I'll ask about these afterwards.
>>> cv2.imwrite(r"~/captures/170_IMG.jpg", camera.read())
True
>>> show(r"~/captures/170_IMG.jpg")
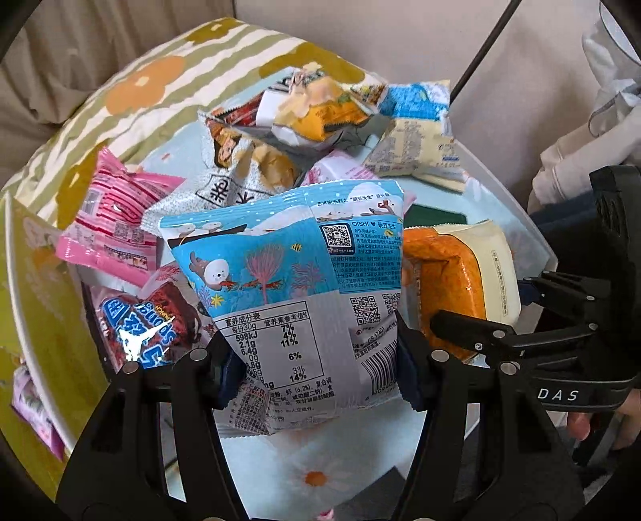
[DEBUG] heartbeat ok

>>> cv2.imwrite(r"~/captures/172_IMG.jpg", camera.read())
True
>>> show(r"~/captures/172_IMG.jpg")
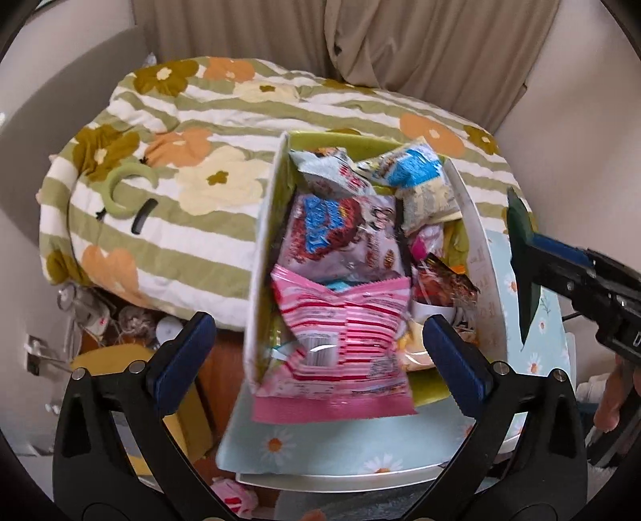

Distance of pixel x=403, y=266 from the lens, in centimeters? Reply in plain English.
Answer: It's roughly 20.3 centimetres from the lens.
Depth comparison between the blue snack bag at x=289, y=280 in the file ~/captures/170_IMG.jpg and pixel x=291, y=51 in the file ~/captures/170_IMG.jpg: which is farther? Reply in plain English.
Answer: I think pixel x=291, y=51 in the file ~/captures/170_IMG.jpg.
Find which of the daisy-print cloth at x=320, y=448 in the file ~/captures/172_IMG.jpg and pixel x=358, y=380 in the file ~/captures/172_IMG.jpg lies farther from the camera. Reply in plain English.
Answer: It would be the daisy-print cloth at x=320, y=448 in the file ~/captures/172_IMG.jpg.
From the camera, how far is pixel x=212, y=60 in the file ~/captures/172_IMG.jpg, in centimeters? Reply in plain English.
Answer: It's roughly 78.3 centimetres from the lens.
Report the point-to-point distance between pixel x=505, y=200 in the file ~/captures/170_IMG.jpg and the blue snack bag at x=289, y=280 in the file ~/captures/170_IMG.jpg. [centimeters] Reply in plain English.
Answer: Around 23.4 centimetres, point to point.
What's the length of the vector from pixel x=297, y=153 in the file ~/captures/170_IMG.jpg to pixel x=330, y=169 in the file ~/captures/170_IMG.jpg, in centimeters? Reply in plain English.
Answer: Around 3.2 centimetres.
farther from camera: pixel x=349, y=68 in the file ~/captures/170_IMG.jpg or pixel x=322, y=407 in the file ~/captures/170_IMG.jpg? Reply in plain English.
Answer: It's pixel x=349, y=68 in the file ~/captures/170_IMG.jpg.
